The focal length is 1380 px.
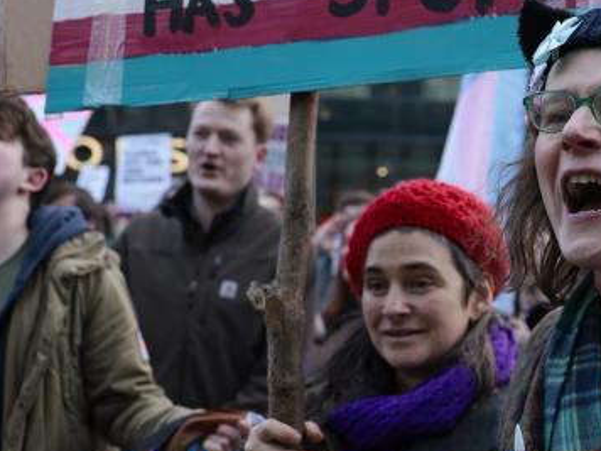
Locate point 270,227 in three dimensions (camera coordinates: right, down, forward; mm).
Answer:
(-103, 7, 5008)

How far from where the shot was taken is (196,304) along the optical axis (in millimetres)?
4859

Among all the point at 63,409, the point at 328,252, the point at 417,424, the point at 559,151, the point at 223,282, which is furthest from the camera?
the point at 328,252

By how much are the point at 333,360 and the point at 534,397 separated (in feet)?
3.25

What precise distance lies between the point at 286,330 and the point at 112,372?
1389 mm

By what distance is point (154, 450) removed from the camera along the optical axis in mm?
3355

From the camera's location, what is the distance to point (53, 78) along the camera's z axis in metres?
2.79

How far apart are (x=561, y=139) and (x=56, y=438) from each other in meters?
2.25

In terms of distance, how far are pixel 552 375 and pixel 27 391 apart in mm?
2073

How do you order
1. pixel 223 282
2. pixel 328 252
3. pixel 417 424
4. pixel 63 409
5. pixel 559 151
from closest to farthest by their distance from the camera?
pixel 559 151, pixel 417 424, pixel 63 409, pixel 223 282, pixel 328 252

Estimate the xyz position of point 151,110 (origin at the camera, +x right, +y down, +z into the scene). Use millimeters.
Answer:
(-2366, -1831, 22822)

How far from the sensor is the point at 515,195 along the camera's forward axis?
1.96m

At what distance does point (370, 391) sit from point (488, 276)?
0.34 meters

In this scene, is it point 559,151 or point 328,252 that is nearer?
point 559,151

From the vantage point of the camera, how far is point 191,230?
502cm

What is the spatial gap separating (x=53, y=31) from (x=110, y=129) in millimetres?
21641

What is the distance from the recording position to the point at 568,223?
1690mm

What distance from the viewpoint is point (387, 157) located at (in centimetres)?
2487

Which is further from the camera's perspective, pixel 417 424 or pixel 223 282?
pixel 223 282

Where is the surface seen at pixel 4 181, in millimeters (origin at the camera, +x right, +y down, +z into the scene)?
(-774, -112, 3788)

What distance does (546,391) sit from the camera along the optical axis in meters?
1.81

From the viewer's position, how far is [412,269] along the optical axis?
2.66 m

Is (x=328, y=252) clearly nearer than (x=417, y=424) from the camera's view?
No
